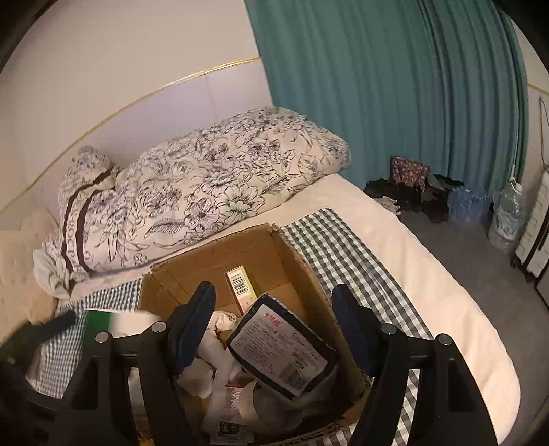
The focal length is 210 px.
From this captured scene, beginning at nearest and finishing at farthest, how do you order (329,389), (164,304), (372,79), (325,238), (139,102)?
(329,389) < (164,304) < (325,238) < (139,102) < (372,79)

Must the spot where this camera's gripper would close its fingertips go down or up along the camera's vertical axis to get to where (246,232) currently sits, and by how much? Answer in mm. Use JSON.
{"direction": "up", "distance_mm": 34}

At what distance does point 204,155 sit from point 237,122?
7.37 inches

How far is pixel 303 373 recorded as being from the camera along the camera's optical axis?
175 mm

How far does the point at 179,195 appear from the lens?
0.57m

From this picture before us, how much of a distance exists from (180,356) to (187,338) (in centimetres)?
1.0

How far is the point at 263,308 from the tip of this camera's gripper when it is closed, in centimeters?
10.1

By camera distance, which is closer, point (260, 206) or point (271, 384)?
point (271, 384)

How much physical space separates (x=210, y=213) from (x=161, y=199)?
0.17 metres

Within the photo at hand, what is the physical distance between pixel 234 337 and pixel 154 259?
46.9 centimetres

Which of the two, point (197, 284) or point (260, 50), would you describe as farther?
point (260, 50)

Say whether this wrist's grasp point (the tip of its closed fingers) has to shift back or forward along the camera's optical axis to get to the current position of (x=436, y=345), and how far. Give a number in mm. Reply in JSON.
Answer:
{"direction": "back", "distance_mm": 69}

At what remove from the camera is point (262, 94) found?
1.03 m

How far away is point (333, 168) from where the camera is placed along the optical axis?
27.30 inches

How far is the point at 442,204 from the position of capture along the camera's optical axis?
1256mm

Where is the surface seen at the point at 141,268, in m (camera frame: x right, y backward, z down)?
(-0.418, -0.563, 0.118)

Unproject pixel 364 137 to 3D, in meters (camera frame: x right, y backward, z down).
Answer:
(0.664, -1.365, -0.692)

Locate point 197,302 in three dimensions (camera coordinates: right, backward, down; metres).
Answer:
(-0.037, -0.094, 0.035)

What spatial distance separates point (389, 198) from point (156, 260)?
5.113 feet

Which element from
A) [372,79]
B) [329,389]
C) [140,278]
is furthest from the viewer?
[372,79]

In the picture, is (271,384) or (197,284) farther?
(197,284)

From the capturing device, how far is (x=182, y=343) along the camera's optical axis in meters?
0.07

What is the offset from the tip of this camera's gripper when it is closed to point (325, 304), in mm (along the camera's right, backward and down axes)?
(45, -50, 30)

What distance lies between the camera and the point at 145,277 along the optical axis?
11.22 inches

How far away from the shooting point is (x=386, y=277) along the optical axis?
1.075ft

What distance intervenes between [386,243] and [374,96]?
4.427 feet

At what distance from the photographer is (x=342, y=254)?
0.41m
